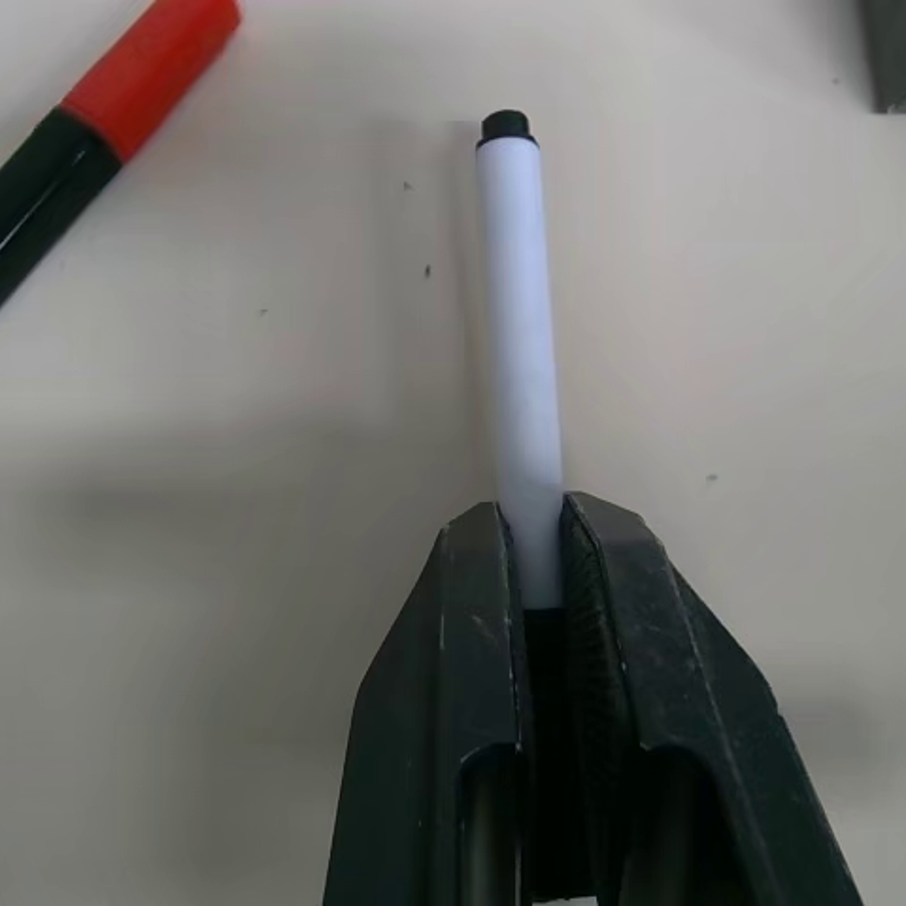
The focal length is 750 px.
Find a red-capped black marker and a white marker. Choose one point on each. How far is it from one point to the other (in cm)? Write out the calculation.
Red-capped black marker: at (93, 133), depth ≈ 11.5 cm
White marker: at (508, 151), depth ≈ 9.8 cm
Difference in the image plane ≈ 6.5 cm
Depth difference = 11.5 - 9.8 = 1.7 cm
Total distance = √(difference in the image plane² + depth difference²) = √(6.5² + 1.7²) = 6.7 cm
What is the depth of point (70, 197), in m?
0.12
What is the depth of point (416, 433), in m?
0.11
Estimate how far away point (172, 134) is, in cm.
12.5
